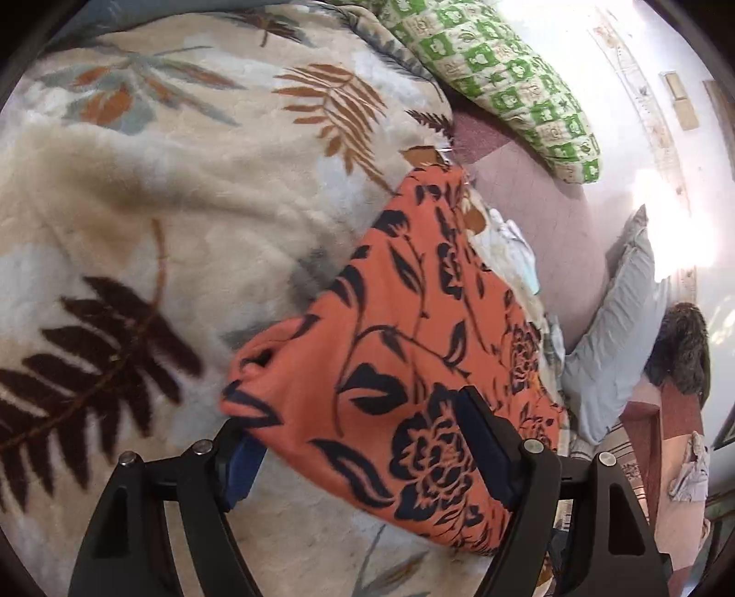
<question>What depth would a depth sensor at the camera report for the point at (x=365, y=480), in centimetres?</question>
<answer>Around 9.7 cm.</answer>
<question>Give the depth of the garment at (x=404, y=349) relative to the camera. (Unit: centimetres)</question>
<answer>Around 12.2 cm.</answer>
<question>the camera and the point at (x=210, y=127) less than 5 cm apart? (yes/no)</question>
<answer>No.</answer>
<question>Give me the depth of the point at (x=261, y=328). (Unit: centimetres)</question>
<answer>Around 12.4 cm.</answer>
